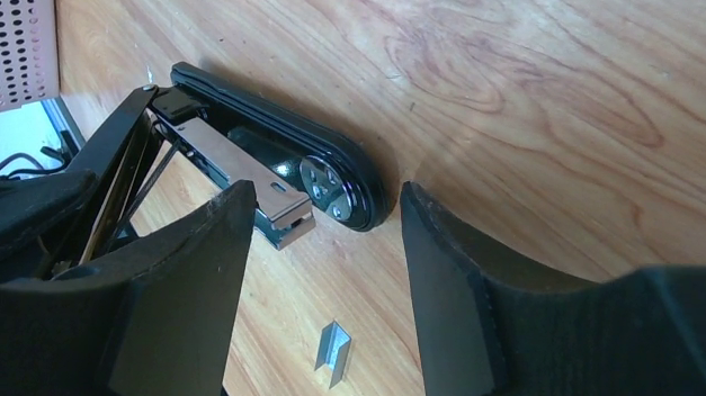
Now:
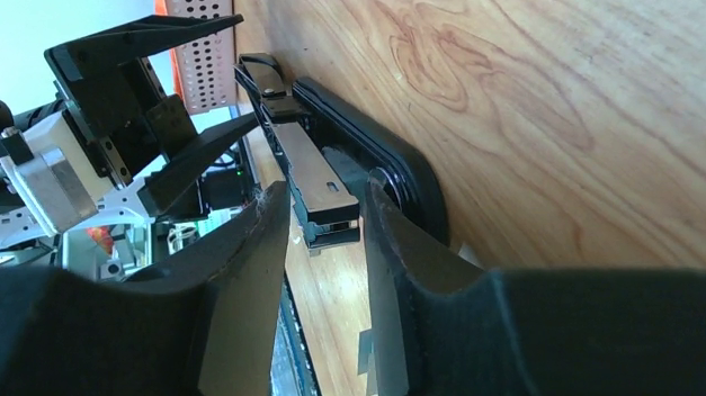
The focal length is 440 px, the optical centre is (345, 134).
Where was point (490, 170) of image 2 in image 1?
[530, 165]
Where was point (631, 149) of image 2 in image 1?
[704, 145]
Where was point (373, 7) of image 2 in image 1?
[357, 4]
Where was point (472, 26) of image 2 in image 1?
[517, 36]
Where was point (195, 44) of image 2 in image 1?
[0, 24]
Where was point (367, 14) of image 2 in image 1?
[346, 10]
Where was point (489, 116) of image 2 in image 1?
[533, 118]
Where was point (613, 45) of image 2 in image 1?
[694, 65]
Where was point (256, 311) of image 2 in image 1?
on the gripper
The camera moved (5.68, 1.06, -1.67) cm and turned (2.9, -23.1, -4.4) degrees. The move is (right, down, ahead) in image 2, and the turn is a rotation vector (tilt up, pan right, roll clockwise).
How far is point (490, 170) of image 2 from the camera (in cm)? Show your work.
Match in image 1: (530, 165)
Lens distortion: small
Without the rotation = (530, 165) rotated by (-2.9, 23.1, 4.4) degrees = (796, 229)
Parallax in x = 796 − 490 = 306 px
Pixels from centre = 796 − 345 = 451 px
Depth = (focal length × move right − pixels from centre × move ahead) ÷ parallax = (440 × 5.68 − 451 × (-1.67)) ÷ 306 = (2499.2 − (-753.17)) ÷ 306 = 3252.37 ÷ 306 = 10.6 cm
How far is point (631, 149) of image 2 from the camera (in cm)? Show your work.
Match in image 1: (704, 145)
Lens distortion: small
Without the rotation = (704, 145) rotated by (-2.9, 23.1, 4.4) degrees = (1183, 239)
Parallax in x = 1183 − 631 = 552 px
Pixels from centre = 1183 − 345 = 838 px
Depth = (focal length × move right − pixels from centre × move ahead) ÷ parallax = (440 × 5.68 − 838 × (-1.67)) ÷ 552 = (2499.2 − (-1399.46)) ÷ 552 = 3898.66 ÷ 552 = 7.1 cm
